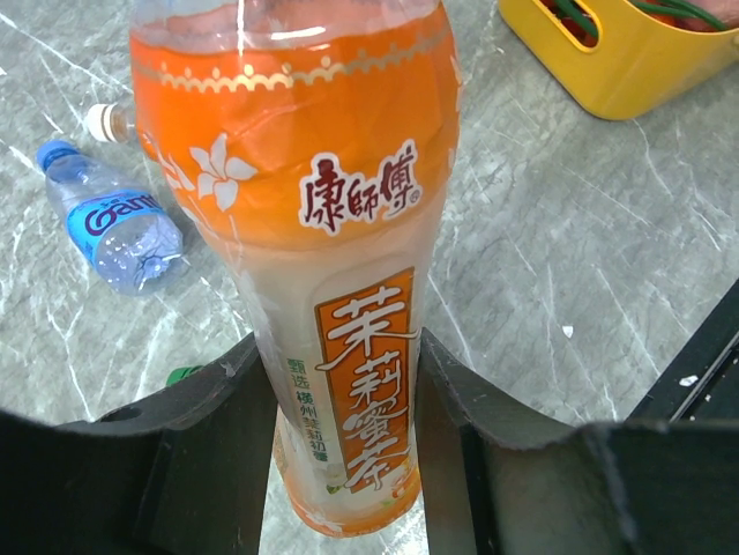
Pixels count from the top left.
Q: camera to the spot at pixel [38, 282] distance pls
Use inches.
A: ~14.7 inches
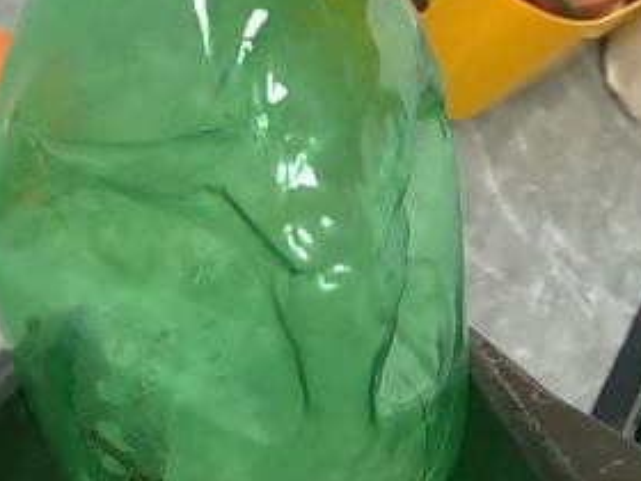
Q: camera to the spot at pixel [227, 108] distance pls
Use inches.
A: ~3.2 inches
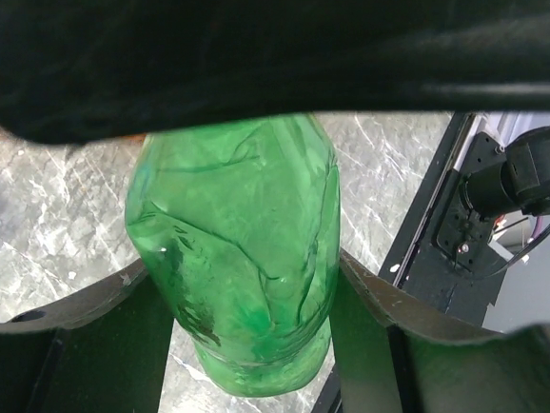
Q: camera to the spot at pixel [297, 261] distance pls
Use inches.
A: ~3.4 inches
